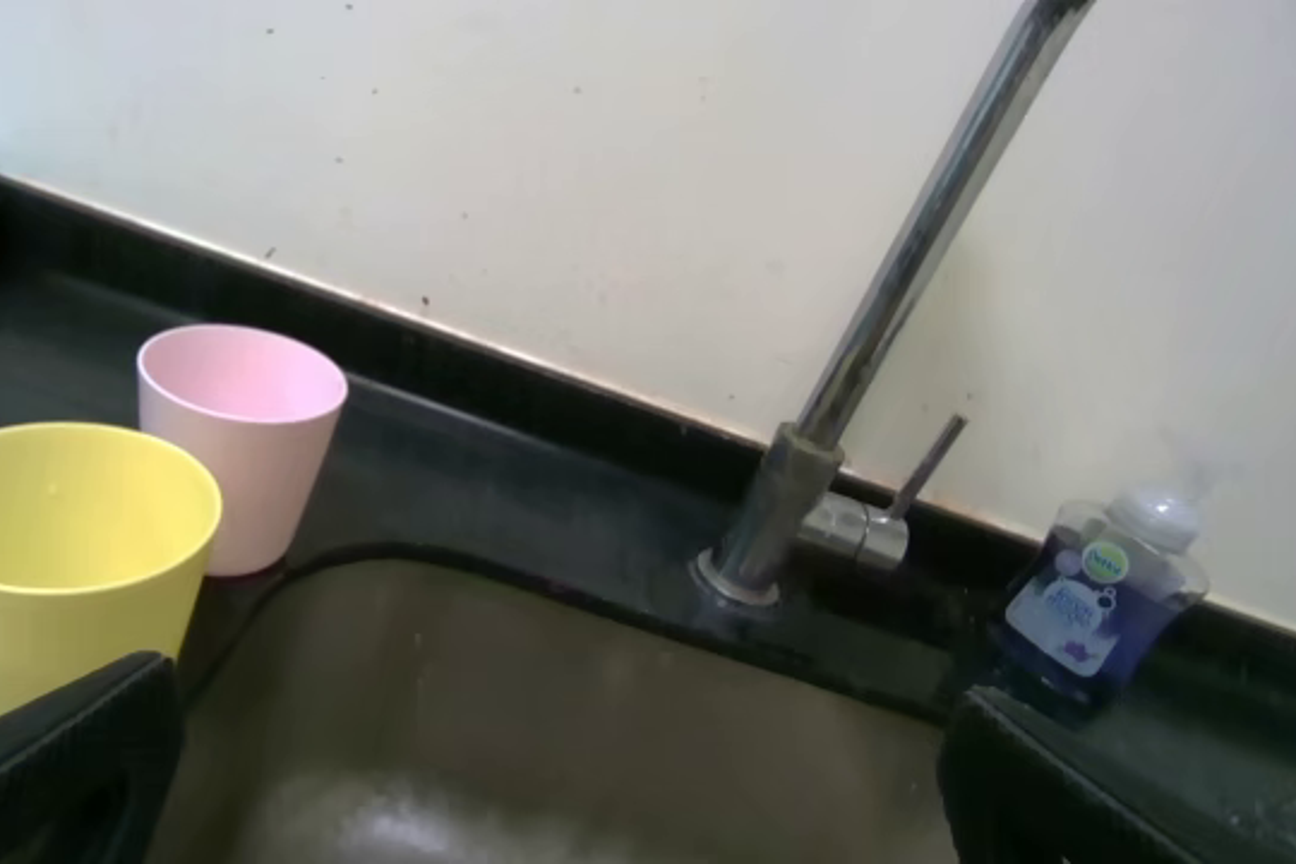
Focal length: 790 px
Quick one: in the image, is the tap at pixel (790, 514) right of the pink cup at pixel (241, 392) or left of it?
Right.

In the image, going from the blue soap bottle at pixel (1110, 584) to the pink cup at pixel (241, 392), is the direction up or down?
Up.

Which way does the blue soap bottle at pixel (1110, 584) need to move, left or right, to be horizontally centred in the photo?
Left.

